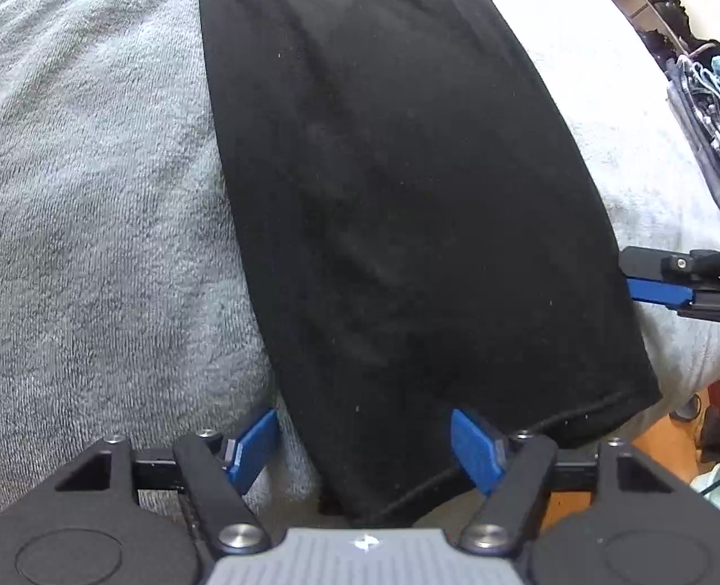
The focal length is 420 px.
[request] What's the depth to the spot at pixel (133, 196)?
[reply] Roughly 15.0 centimetres.
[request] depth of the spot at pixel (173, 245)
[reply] Roughly 15.6 centimetres.
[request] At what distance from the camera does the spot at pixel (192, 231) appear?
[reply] Roughly 16.2 centimetres.
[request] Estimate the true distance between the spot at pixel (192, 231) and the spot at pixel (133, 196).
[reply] Roughly 2.9 centimetres.
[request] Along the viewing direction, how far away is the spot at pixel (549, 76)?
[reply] Roughly 30.7 centimetres.
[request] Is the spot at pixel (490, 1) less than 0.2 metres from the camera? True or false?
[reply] False.
